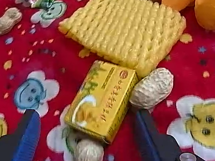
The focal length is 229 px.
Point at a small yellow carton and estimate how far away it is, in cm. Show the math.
Location: (102, 102)
Opposite edges: (86, 134), (117, 65)
Apparent span = sqrt((117 - 86)**2 + (134 - 65)**2) = 76 px
Actual span ~ 4.2 cm
Distance from the camera = focal length * actual span / apparent span = 229 * 4.2 / 76 = 12.7 cm
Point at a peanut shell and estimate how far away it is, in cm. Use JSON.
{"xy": [152, 87], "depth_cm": 11.9}
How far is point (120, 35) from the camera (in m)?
0.141
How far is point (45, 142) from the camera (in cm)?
13.2
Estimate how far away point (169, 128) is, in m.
0.112
